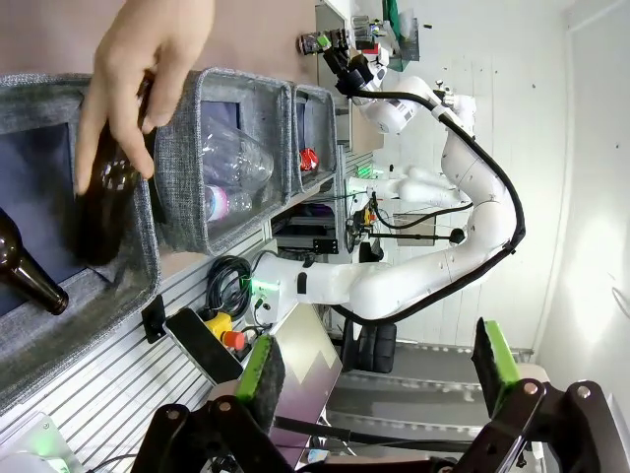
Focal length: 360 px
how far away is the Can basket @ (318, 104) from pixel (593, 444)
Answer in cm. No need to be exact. They're about 93 centimetres apart.
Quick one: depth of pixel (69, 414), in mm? It's 403 millimetres away.
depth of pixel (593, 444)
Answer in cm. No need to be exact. Its depth is about 6 centimetres.
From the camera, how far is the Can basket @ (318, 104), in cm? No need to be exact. Maybe 90 centimetres.
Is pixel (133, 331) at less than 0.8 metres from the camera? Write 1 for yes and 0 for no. 1
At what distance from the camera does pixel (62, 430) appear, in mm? It's 383 millimetres away.
